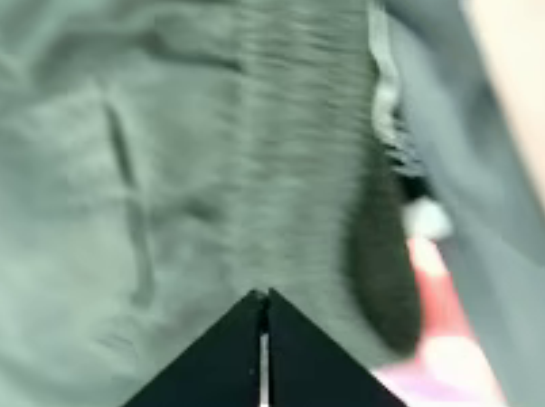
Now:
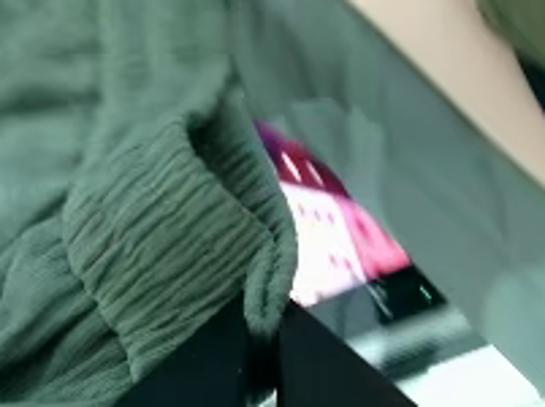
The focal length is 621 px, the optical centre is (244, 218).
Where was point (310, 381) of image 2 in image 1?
on the gripper
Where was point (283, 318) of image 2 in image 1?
on the gripper
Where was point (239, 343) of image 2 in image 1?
on the gripper
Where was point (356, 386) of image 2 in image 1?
on the gripper
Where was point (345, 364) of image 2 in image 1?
on the gripper
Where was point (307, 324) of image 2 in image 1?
on the gripper
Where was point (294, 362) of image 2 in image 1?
on the gripper
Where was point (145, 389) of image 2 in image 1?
on the gripper
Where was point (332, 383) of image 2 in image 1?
on the gripper
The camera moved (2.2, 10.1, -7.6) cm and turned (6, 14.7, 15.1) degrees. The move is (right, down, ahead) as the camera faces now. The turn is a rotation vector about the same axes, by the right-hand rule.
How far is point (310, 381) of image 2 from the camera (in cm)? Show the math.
In image 1: it moves with the camera, so can't triangulate
Depth by eye: about 10.8 cm
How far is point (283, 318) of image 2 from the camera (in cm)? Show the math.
In image 1: it moves with the camera, so can't triangulate
Depth by eye: about 13.8 cm
